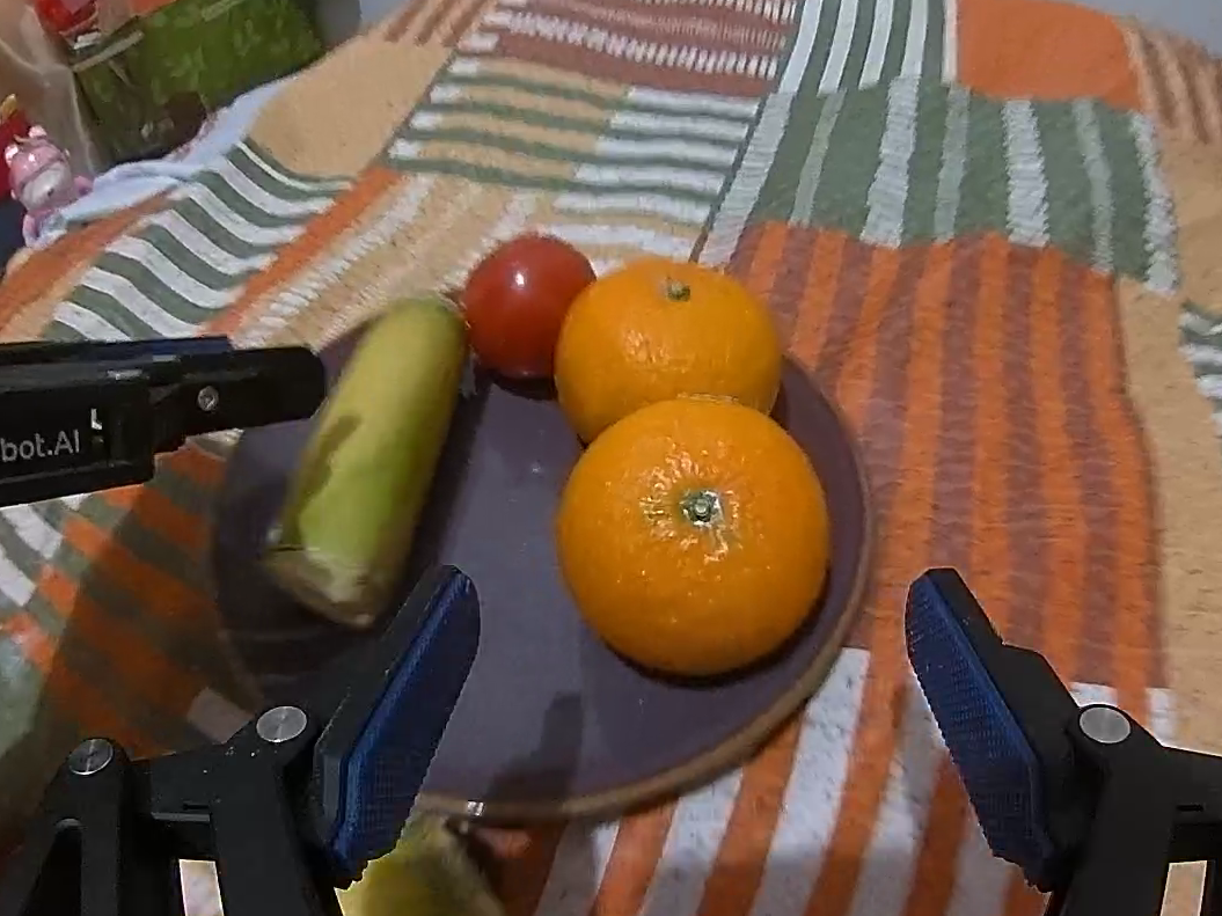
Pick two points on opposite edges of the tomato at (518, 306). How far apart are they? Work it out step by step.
Real span ≈ 4.9 cm
Edge pixels: (489, 372), (551, 236)
Apparent span = √((551 - 489)² + (372 - 236)²) = 149 px
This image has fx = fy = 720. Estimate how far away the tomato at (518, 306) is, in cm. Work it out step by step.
Distance from the camera = focal length · real span / apparent span = 720 · 4.9 / 149 = 23.7 cm
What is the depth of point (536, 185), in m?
0.343
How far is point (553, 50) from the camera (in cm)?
40.0
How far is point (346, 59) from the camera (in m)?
0.402
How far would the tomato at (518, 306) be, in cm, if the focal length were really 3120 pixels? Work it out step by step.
Distance from the camera = focal length · real span / apparent span = 3120 · 4.9 / 149 = 102.6 cm
